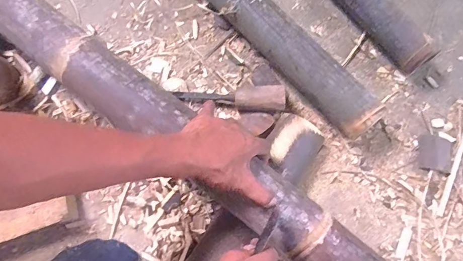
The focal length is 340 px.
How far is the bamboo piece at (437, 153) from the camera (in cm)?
55.7
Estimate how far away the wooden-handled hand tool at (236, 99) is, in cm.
56.0
